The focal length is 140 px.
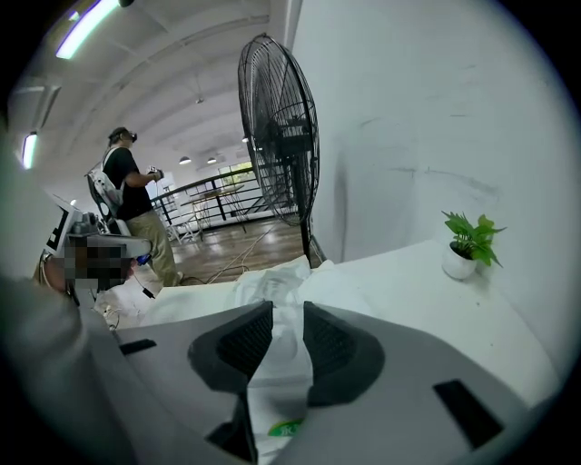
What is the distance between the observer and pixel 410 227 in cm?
28.5

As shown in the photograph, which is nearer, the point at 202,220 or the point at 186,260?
the point at 186,260

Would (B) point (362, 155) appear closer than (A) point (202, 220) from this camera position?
Yes

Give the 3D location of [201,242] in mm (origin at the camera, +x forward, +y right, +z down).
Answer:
(2130, -1536, 125)

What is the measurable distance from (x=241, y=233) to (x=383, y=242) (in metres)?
2.089

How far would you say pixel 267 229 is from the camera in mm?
2201

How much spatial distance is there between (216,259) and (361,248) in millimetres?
1673

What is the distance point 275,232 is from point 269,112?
1.682m

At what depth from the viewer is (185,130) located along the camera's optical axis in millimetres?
2610

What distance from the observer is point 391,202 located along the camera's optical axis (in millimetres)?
343

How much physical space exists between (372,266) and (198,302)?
11.31 inches

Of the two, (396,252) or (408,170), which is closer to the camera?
(396,252)

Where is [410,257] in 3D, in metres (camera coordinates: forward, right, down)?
(0.195, 0.213, 0.040)

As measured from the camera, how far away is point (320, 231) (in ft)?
4.354

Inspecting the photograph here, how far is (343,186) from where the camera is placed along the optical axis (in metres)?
0.644

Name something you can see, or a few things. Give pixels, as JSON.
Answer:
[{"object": "crumpled white wet wipe", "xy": [271, 289]}, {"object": "pack", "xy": [283, 429]}]

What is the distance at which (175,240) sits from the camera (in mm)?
2355

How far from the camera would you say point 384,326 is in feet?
0.199
